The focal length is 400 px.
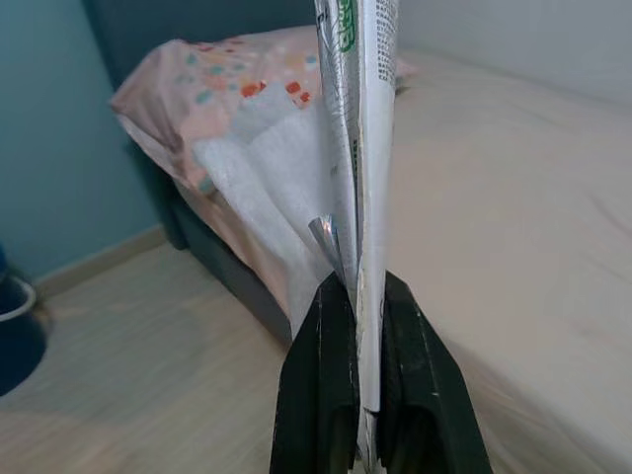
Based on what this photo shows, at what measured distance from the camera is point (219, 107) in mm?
803

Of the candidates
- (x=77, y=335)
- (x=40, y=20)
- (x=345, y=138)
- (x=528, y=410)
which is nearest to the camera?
(x=345, y=138)

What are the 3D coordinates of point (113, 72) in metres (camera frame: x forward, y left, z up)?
(0.937, 0.468, 0.372)

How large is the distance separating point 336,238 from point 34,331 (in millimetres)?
1133

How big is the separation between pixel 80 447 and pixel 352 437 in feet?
3.334

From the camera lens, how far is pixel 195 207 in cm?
92.4

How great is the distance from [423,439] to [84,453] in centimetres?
101.0

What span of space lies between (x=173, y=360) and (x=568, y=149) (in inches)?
40.10

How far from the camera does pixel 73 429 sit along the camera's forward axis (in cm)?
87.2

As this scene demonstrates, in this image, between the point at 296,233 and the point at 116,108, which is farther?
the point at 116,108

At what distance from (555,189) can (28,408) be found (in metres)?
1.211

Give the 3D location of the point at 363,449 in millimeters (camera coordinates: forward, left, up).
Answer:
(71, -9, -38)

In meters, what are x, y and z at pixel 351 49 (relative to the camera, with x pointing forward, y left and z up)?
(0.087, -0.008, 0.039)

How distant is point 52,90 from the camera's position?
90.9 centimetres

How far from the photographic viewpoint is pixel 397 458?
6.9 centimetres

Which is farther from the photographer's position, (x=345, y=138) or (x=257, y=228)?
(x=257, y=228)

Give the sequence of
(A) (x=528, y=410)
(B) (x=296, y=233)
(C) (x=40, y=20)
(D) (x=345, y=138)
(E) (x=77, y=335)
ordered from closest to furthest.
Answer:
(D) (x=345, y=138) → (B) (x=296, y=233) → (A) (x=528, y=410) → (C) (x=40, y=20) → (E) (x=77, y=335)

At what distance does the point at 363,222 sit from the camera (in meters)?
0.076

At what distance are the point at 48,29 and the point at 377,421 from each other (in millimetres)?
1069

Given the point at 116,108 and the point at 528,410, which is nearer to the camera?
the point at 528,410

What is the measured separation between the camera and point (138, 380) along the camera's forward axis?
947 millimetres

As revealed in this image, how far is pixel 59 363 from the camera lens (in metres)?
0.986

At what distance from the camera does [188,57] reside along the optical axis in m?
0.867
